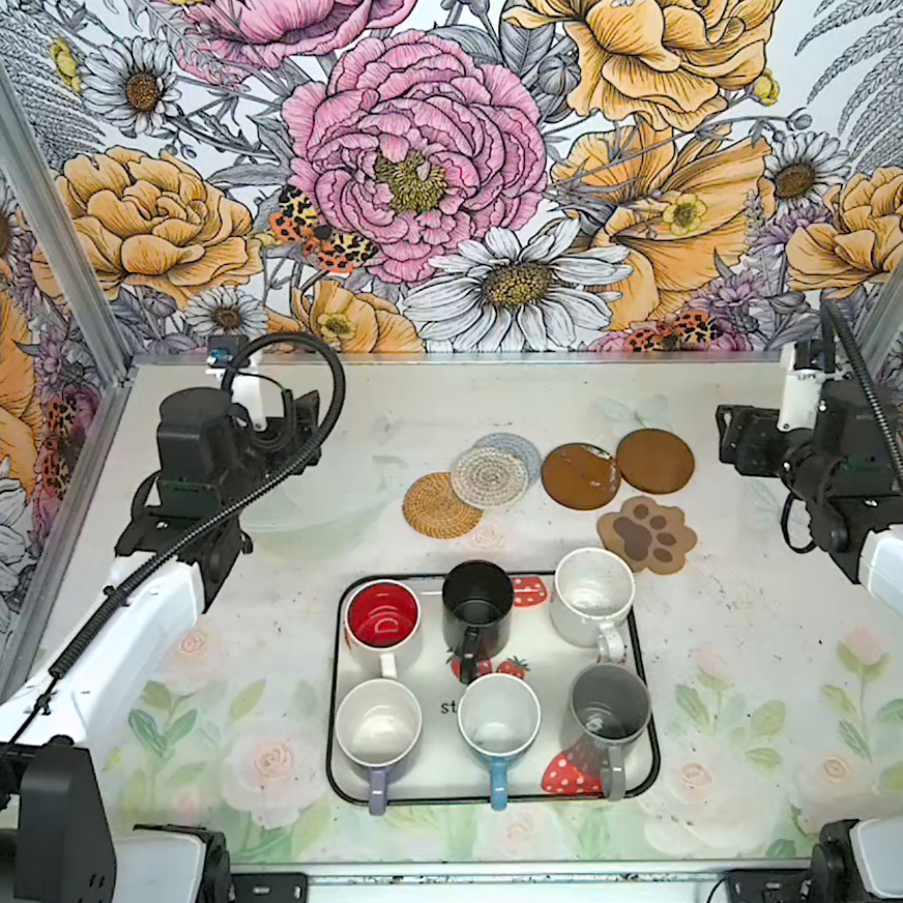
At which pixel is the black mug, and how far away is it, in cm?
(477, 596), 92.1 cm
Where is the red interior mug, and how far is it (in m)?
(383, 615), 0.932 m
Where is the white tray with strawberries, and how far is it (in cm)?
(404, 720), 85.4 cm
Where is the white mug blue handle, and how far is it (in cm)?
(499, 719), 85.7 cm
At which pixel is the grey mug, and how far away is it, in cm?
(611, 705), 84.9 cm
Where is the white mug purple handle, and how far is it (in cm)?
(379, 722), 86.0 cm
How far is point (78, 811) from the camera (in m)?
0.420
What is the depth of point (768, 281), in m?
1.191
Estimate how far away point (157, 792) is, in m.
0.827
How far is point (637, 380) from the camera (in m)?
1.255
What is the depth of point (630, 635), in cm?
93.1
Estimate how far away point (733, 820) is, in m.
0.816
